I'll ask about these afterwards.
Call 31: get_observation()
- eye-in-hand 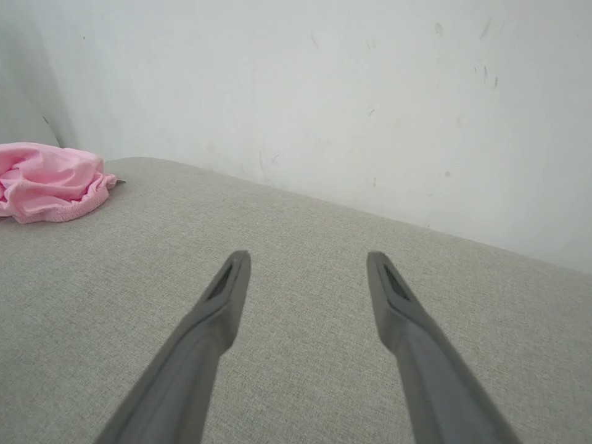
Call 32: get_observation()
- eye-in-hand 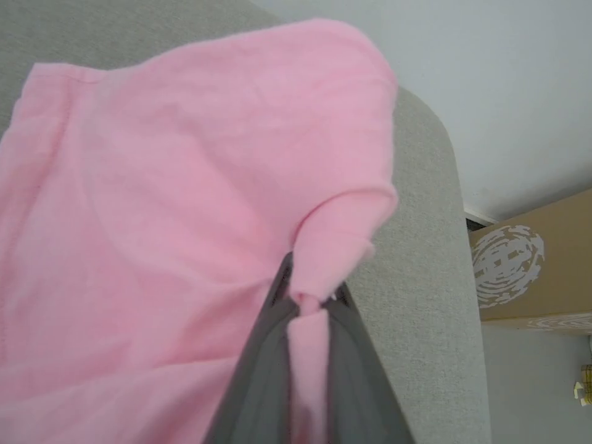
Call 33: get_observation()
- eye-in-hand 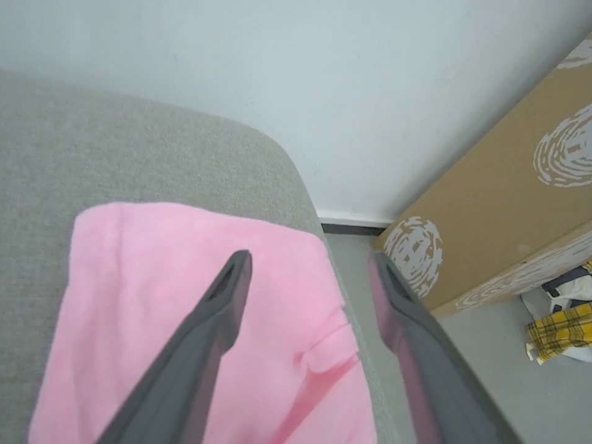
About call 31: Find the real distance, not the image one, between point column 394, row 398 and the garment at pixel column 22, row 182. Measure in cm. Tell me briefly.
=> Looks like 45.7 cm.
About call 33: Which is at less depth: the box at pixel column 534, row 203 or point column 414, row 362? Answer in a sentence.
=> It looks like point column 414, row 362 is nearer.
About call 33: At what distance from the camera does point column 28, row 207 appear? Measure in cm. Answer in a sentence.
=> The depth is 19.7 cm.
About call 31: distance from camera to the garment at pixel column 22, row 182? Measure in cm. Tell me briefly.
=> About 36.4 cm from the camera.
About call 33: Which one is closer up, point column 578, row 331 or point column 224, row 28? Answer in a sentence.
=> It looks like point column 224, row 28 is nearer.
